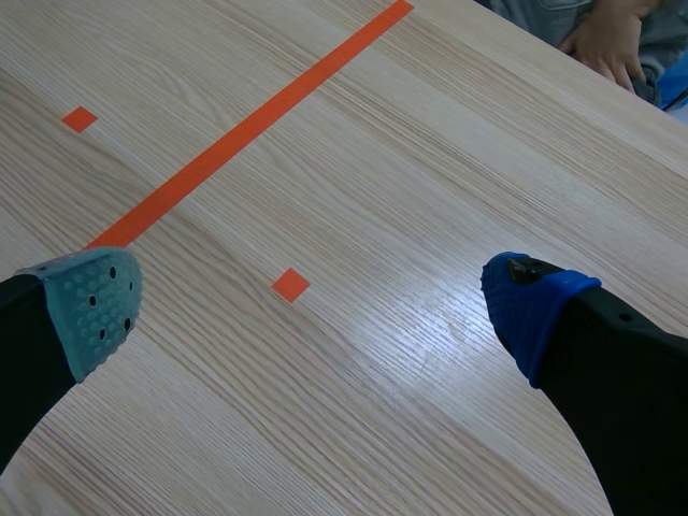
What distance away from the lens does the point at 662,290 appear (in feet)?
1.132

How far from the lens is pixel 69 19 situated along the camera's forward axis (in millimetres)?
371

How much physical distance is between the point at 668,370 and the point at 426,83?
38.9 cm

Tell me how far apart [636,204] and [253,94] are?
1.182 ft

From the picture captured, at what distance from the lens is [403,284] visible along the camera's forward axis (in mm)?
312

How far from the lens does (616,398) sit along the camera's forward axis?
0.072 m

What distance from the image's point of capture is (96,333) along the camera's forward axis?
0.307ft

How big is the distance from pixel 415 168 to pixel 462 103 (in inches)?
3.81

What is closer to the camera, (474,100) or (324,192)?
(324,192)

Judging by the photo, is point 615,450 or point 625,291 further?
point 625,291

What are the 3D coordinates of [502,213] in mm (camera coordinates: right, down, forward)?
(129, -36, 353)

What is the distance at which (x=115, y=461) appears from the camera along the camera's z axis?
9.37 inches

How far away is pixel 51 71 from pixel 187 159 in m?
0.145

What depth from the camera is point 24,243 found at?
281mm

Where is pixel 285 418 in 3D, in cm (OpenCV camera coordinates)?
(-4.0, 10.2, 26.2)

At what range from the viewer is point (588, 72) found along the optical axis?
0.449 m

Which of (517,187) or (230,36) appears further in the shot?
(230,36)
